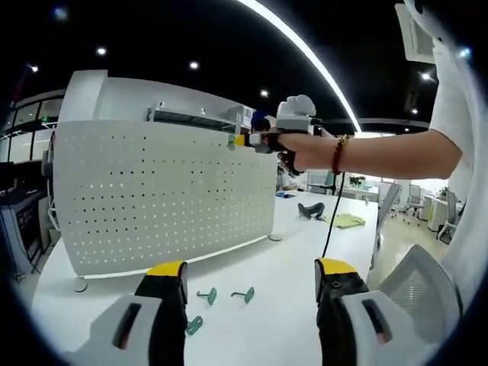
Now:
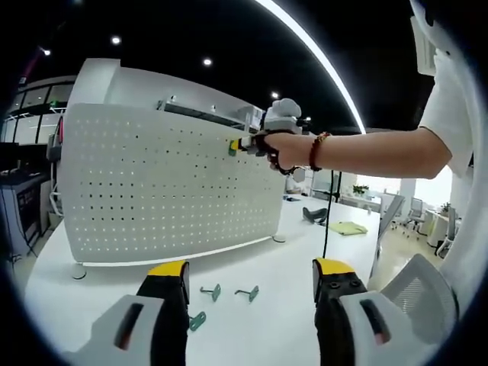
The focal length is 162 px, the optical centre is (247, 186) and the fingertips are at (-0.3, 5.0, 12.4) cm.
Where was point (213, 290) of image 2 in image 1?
[209, 293]
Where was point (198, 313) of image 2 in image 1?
[195, 318]
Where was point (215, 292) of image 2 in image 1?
[211, 296]
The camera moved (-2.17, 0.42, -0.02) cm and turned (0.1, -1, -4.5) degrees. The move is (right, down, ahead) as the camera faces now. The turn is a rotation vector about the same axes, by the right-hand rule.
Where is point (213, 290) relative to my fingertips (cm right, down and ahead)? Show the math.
In image 1: (209, 293)
Lens distortion: too large to triangulate
Estimated depth: about 26.7 cm
Right of the camera: about -6.7 cm
Down from the camera: about 20.5 cm
From the fingertips = (right, down, depth) - fingertips = (-6.7, 20.5, 26.7) - (-0.3, 5.0, 12.4) = (-6.4, 15.5, 14.3) cm
Between the fingers? no
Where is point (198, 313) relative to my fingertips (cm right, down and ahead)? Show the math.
In image 1: (195, 318)
Lens distortion: too large to triangulate
Estimated depth: about 19.8 cm
Right of the camera: about -8.2 cm
Down from the camera: about 21.3 cm
From the fingertips = (right, down, depth) - fingertips = (-8.2, 21.3, 19.8) - (-0.3, 5.0, 12.4) = (-7.9, 16.3, 7.4) cm
Between the fingers? no
